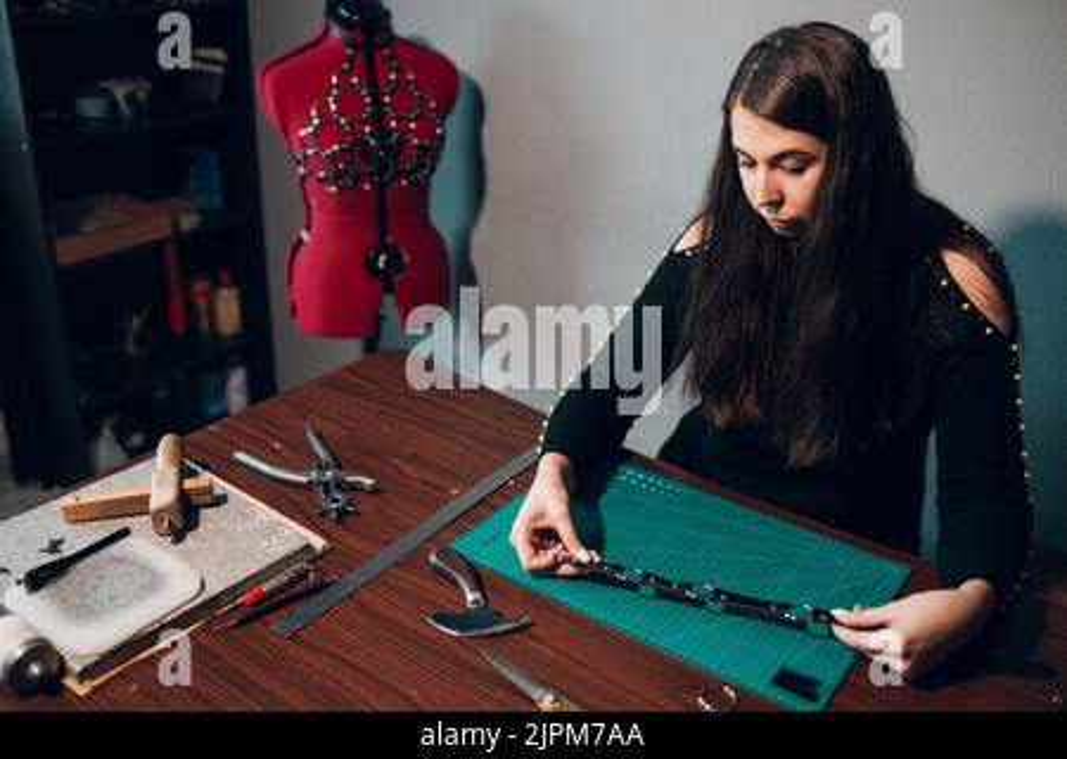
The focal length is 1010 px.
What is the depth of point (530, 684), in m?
1.037
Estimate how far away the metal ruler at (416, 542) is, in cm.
125.1
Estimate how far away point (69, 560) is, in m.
1.133
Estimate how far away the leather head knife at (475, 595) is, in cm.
113.5
